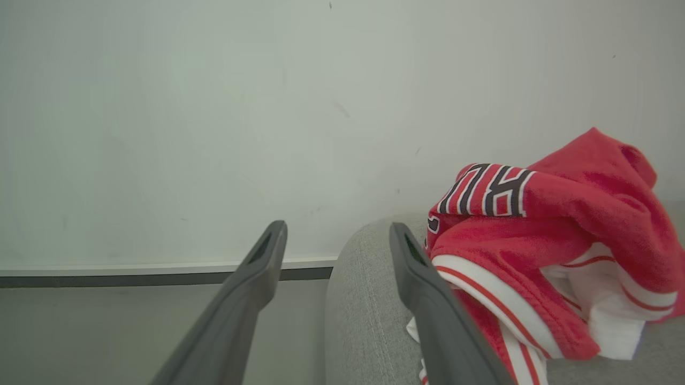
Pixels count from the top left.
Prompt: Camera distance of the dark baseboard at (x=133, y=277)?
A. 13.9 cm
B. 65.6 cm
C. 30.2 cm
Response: B

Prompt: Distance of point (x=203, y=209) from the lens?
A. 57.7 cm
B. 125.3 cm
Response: A

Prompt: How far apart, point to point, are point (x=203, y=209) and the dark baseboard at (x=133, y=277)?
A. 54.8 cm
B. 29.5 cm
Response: B

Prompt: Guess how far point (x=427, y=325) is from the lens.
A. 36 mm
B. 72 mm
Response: B

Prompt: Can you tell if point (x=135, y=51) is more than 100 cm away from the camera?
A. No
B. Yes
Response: A

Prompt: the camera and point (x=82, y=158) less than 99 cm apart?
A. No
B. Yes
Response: B

